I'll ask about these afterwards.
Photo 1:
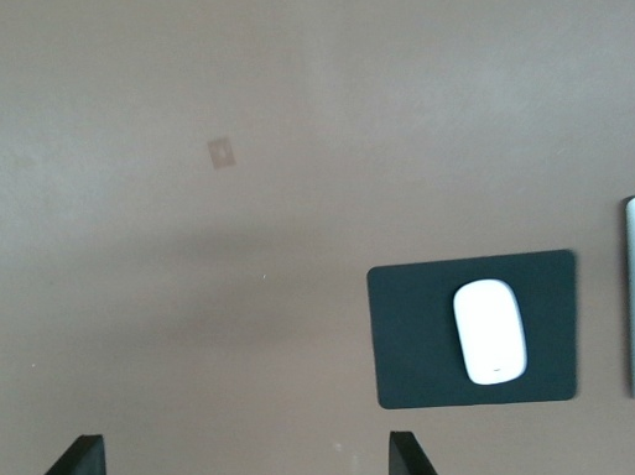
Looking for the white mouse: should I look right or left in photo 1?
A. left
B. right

B

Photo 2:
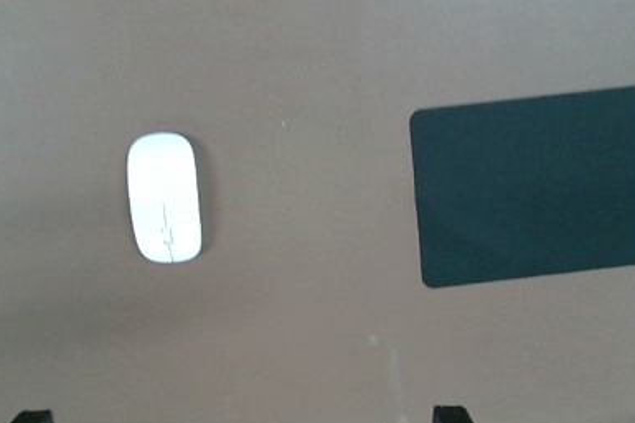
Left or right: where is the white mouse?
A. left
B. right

A

